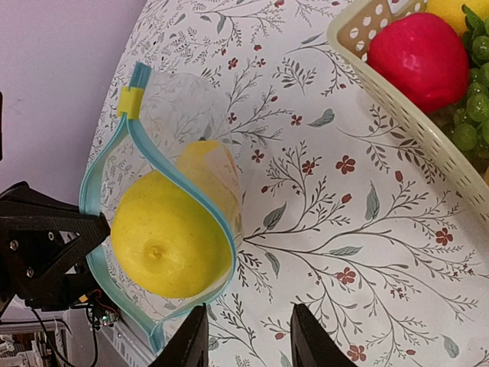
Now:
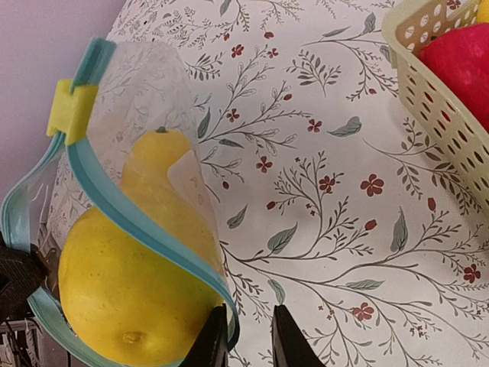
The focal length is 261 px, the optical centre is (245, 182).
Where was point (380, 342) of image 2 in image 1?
[365, 305]
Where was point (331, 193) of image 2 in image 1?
[312, 174]
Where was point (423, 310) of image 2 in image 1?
[401, 273]
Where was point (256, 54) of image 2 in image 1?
[248, 65]
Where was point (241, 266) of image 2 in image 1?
[243, 243]
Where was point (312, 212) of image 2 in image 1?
[298, 192]
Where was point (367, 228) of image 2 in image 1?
[343, 201]
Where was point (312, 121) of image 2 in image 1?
[294, 116]
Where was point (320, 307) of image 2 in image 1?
[309, 274]
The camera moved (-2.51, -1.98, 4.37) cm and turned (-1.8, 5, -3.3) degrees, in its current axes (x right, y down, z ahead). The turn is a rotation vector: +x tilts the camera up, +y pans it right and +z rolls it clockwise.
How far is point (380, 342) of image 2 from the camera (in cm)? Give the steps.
Match in image 1: (365, 305)
Lens distortion: too large to triangulate
Estimated depth ≈ 15.4 cm
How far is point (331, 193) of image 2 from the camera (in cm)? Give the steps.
Match in image 1: (312, 174)
Lens distortion: small
With the camera's turn undone = (312, 174) rotated by (1.8, -5, 3.3) degrees = (289, 169)
Shift in x = 289 - 331 = -42 px
Pixels from centre = 289 - 245 = 44 px
Depth = (focal length · move right - pixels from centre · move ahead) / shift = (261 · (-2.51) - 44 · 4.37) / (-42) = (-655.11 - 192.28) / (-42) = -847.39 / (-42) = 20.2 cm
